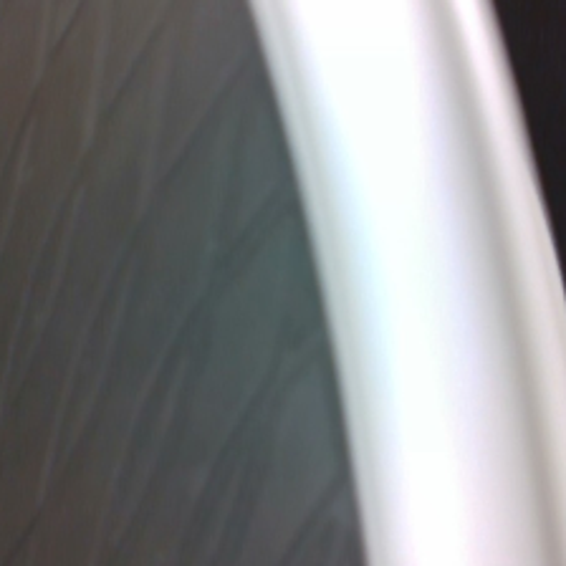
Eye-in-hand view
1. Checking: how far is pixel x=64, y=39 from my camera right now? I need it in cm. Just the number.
7.5
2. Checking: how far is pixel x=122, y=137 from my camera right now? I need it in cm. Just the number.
7.2
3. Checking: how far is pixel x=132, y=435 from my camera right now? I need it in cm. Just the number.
7.1
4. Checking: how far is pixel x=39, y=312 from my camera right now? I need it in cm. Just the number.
7.7
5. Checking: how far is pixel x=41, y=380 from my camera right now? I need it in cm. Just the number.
7.7
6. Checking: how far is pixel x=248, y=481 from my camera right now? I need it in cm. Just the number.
6.5
